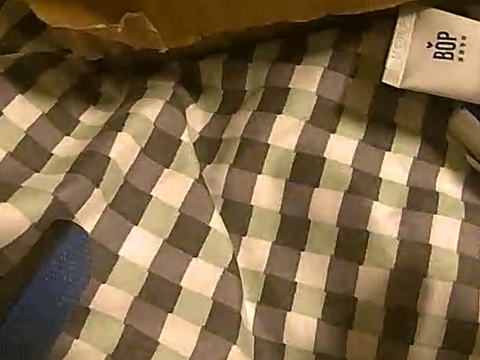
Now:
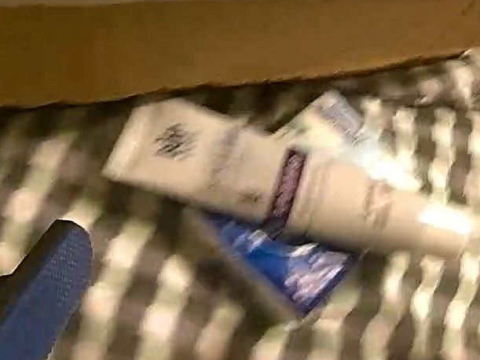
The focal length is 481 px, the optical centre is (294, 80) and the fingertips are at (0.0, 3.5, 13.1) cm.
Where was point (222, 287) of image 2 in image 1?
out of view
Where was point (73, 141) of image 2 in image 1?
[327, 63]
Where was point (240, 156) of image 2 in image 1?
out of view
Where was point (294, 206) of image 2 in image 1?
out of view
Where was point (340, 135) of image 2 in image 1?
out of view
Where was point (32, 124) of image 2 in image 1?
[281, 49]
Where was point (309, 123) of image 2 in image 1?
out of view
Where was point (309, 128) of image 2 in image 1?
out of view
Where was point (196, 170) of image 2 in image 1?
[473, 70]
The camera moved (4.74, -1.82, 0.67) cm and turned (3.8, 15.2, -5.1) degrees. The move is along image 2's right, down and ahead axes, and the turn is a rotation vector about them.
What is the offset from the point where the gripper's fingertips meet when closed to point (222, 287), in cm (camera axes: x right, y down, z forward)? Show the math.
In image 1: out of view, so can't triangulate
Depth ≈ 15.3 cm
Right of the camera ≈ -2.5 cm
Down from the camera ≈ 7.1 cm
Offset = (right, down, depth) - fingertips = (-2.5, 7.1, 15.3) - (0.0, 3.5, 13.1) = (-2.5, 3.6, 2.2) cm
Between the fingers? no
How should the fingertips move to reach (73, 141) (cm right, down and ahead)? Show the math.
In image 1: (327, 63)
Lens distortion: too large to triangulate
Depth ≈ 16.3 cm
Right of the camera ≈ -8.1 cm
Down from the camera ≈ 2.3 cm
Offset = (right, down, depth) - fingertips = (-8.1, 2.3, 16.3) - (0.0, 3.5, 13.1) = (-8.1, -1.2, 3.2) cm
Between the fingers? no
